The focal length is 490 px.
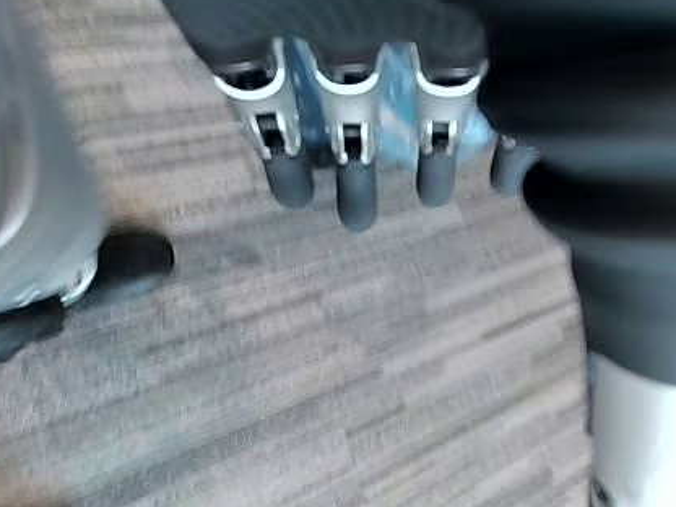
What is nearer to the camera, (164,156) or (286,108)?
(286,108)

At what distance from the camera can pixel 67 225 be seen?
233mm

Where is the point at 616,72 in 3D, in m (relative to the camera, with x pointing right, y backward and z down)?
(0.027, -0.046, -0.017)

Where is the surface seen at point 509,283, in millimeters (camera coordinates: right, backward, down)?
(274, -754, 47)

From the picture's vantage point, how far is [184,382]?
56.7 centimetres

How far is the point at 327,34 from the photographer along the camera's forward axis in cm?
8.2

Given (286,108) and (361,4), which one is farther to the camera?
(286,108)

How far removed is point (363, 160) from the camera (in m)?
0.155

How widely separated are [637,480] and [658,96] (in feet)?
0.184

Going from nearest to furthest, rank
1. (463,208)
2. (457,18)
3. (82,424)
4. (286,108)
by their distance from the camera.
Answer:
(457,18) → (286,108) → (82,424) → (463,208)

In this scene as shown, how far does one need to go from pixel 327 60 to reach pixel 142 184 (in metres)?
0.503

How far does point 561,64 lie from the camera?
0.050 m

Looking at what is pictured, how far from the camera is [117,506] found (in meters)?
0.529

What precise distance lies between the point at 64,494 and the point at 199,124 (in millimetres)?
415

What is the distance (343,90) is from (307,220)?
51.3 centimetres

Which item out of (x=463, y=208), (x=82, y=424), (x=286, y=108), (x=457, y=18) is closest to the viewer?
(x=457, y=18)

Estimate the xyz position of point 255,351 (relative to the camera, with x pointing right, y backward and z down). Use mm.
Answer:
(-96, -599, 118)

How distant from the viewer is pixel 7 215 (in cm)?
17.8

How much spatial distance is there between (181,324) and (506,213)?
0.503 m

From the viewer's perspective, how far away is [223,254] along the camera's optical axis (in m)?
0.600

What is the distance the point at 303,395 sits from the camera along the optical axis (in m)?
0.613

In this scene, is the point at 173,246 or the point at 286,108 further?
the point at 173,246

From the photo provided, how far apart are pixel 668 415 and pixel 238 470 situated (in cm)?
58.8
